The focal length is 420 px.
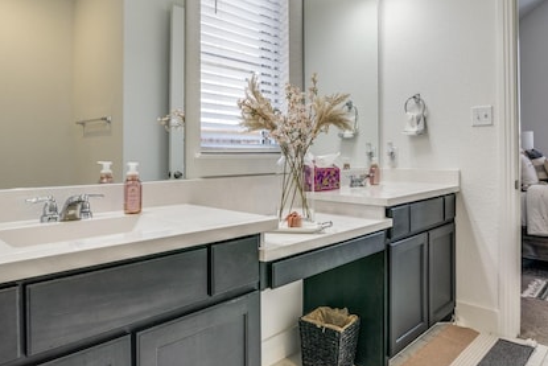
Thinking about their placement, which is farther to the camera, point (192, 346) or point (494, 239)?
point (494, 239)

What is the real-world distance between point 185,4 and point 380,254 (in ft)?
4.36

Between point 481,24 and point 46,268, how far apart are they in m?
2.40

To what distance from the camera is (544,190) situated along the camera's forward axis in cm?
338

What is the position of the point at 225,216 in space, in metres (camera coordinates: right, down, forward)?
(-0.15, 0.10, 1.34)

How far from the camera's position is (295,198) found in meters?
2.07

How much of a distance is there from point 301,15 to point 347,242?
3.98ft

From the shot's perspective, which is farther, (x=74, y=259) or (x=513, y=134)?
(x=513, y=134)

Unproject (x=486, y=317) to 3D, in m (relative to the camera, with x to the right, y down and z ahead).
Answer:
(1.19, 0.75, 2.37)

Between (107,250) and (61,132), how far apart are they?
0.66 metres

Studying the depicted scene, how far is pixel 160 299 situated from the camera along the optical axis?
1030 millimetres

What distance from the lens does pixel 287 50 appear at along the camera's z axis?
2094mm

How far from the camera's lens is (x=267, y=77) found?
2.05m

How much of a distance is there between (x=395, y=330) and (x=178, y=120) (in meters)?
1.33

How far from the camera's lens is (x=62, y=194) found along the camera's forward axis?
4.50 ft

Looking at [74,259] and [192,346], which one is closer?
[74,259]

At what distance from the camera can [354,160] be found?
8.46ft

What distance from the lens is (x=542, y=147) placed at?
17.8ft

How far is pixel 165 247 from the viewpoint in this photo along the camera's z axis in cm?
102

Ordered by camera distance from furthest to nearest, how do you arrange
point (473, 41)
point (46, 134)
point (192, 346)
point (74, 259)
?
point (473, 41) > point (46, 134) > point (192, 346) > point (74, 259)

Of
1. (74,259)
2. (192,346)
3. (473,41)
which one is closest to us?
(74,259)

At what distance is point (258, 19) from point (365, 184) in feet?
3.59

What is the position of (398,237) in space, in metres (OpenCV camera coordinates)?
(0.57, 0.24, 1.92)
